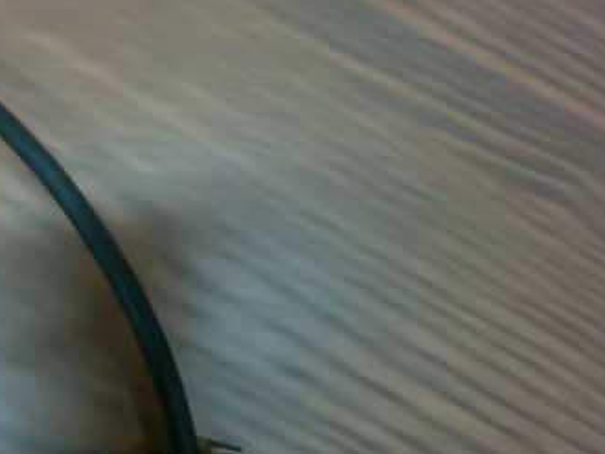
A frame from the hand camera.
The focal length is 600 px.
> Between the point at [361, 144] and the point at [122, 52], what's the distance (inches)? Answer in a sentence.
Measured point to point, the point at [361, 144] and the point at [122, 52] are 1.9 inches apart.
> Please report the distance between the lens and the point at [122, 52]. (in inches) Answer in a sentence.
Judging by eye, the point at [122, 52] is 4.2 inches from the camera.
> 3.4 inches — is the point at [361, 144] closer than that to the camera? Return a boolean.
False
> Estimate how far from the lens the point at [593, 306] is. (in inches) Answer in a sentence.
Judging by eye, the point at [593, 306] is 4.9 inches from the camera.
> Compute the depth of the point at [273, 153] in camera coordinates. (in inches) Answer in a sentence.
Looking through the camera, the point at [273, 153] is about 4.4 inches away.
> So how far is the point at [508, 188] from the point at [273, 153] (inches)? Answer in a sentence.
From the point at [508, 188] to the point at [273, 153] it is 1.9 inches.
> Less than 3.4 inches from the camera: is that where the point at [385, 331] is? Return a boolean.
False
